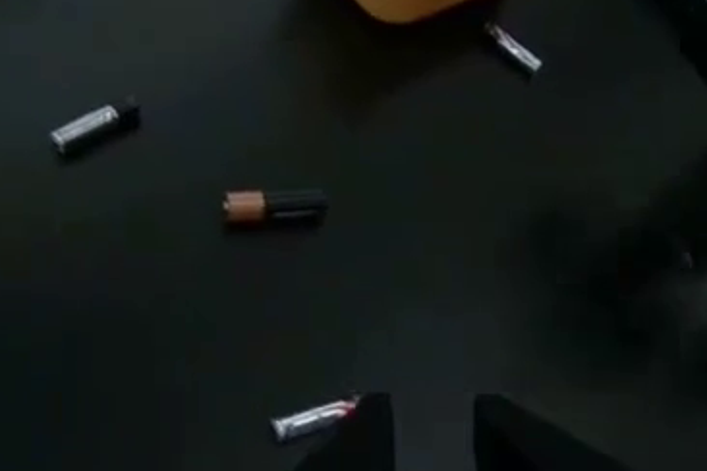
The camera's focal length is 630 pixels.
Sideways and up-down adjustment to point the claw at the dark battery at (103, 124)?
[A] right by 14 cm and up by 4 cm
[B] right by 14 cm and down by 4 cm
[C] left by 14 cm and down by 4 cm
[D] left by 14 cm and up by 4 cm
[D]
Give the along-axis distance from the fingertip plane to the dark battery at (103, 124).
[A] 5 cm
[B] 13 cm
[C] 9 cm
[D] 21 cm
[D]
